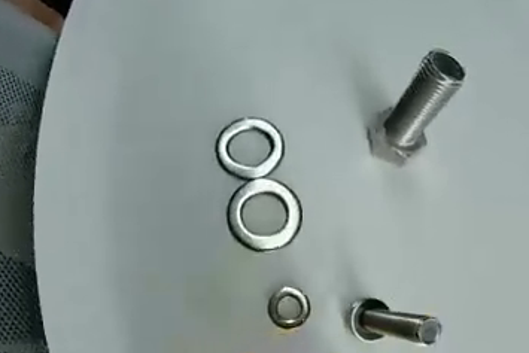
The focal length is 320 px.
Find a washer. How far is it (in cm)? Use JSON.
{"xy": [240, 170], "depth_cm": 15.6}
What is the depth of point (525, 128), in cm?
17.8
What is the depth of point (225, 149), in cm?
15.8
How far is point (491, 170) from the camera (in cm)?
16.6
